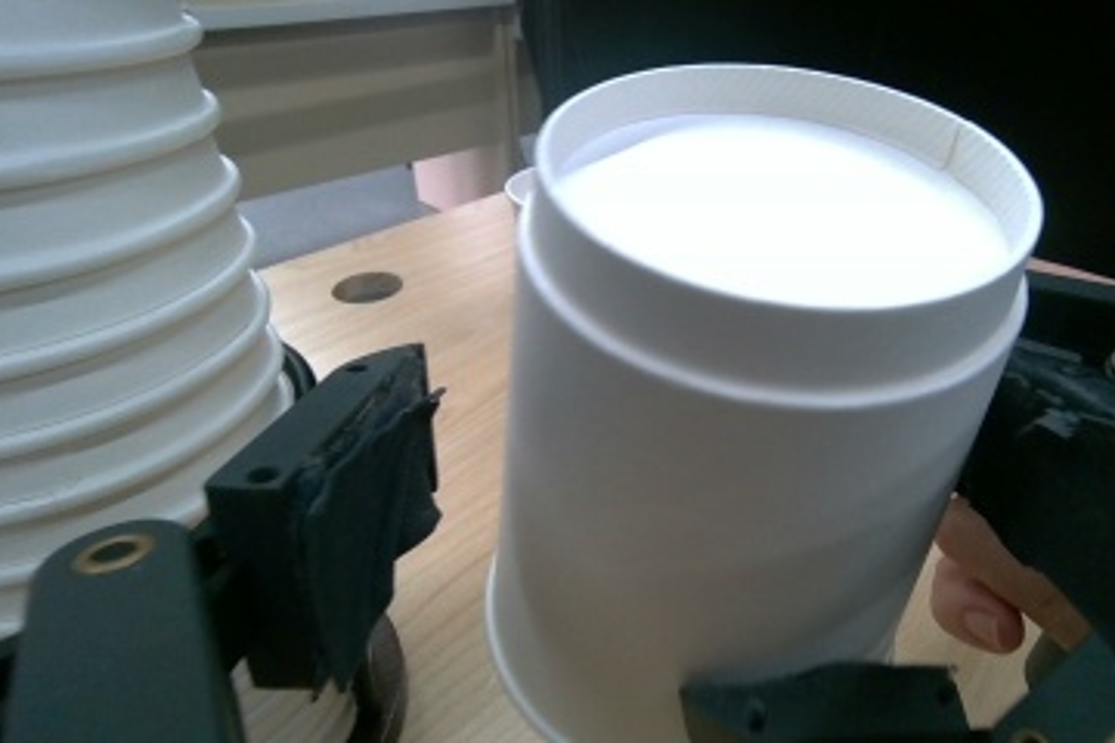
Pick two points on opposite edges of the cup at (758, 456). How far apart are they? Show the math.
True size ~ 9.0 cm
Endpoints: (740, 679), (792, 69)
Size in pixels = sqrt((792 - 740)**2 + (679 - 69)**2) = 612 px
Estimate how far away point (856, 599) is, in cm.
9.3
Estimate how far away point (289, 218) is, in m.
2.15
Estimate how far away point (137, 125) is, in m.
0.11
